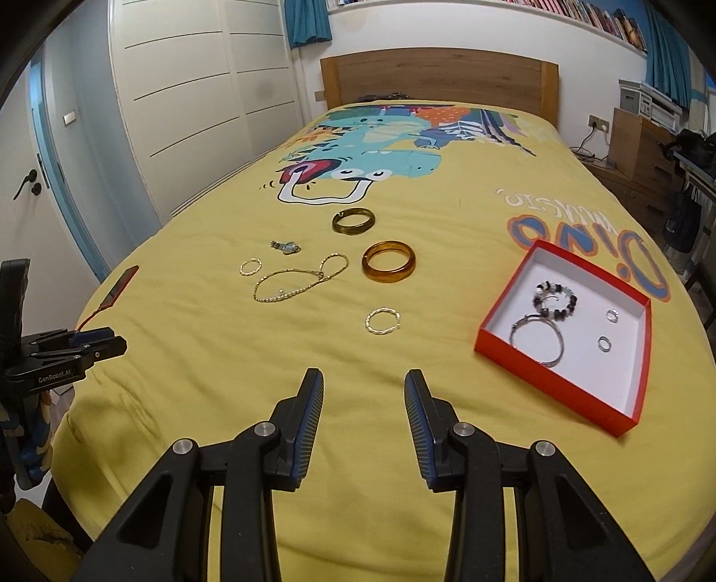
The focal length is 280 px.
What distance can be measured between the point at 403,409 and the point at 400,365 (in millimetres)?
48

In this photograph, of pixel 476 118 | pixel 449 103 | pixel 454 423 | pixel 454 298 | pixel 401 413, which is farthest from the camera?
pixel 449 103

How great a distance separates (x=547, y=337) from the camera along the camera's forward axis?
0.261 metres

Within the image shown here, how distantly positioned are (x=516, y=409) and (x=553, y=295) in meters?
0.175

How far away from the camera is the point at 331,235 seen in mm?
468

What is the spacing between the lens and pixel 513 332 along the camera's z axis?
27.6cm

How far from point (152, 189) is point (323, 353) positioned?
1179 mm

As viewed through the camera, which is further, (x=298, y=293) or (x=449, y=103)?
(x=449, y=103)

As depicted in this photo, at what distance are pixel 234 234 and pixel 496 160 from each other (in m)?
0.757

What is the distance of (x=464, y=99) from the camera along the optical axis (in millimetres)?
1352

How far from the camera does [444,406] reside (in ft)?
0.282

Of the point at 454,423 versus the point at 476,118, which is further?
the point at 476,118

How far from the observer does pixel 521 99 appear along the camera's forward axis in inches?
46.87

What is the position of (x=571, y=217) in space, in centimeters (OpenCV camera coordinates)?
(43.1, -15.7, 42.8)

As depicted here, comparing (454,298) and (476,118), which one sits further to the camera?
(476,118)

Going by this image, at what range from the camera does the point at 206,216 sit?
0.686 m

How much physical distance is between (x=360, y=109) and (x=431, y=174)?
42.54 inches

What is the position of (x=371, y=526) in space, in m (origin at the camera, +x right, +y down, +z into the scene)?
(0.009, 0.180, 0.156)

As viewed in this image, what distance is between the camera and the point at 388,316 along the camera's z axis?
1.048 ft

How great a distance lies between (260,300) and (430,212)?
318mm

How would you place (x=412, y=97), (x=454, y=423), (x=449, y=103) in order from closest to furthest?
(x=454, y=423) < (x=449, y=103) < (x=412, y=97)

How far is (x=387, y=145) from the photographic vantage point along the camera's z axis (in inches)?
35.33

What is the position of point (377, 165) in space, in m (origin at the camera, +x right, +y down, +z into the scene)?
(0.052, -0.342, 0.702)
